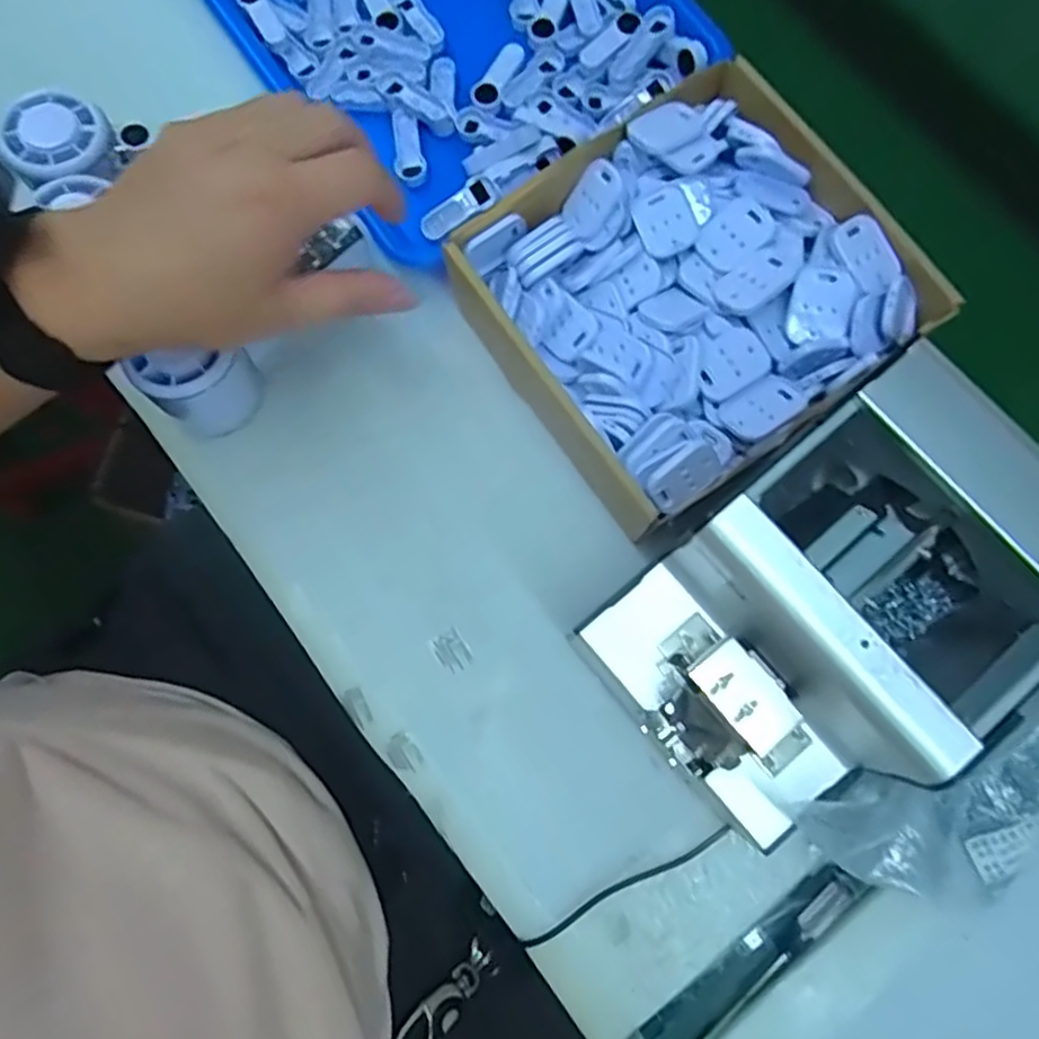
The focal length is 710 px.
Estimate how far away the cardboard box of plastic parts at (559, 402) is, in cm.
38.6
